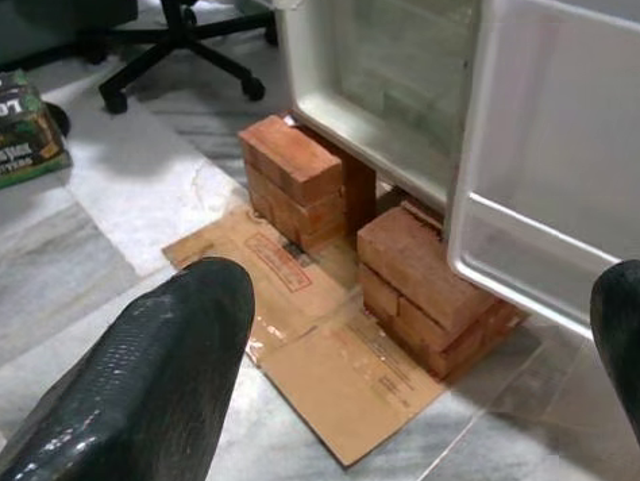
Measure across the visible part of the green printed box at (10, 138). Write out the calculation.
True size ≈ 25.1 cm
Endpoints: (8, 72), (13, 184)
Apparent size = √((13 - 8)² + (184 - 72)²) = 112 px
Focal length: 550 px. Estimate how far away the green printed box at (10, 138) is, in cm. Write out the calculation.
Distance from the camera = focal length × true size / apparent size = 550 × 25.1 / 112 = 123.3 cm
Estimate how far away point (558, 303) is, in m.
0.696
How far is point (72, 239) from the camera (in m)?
1.116
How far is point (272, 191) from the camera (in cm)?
105.6
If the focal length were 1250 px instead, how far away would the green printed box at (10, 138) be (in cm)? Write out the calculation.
Distance from the camera = focal length × true size / apparent size = 1250 × 25.1 / 112 = 280.1 cm
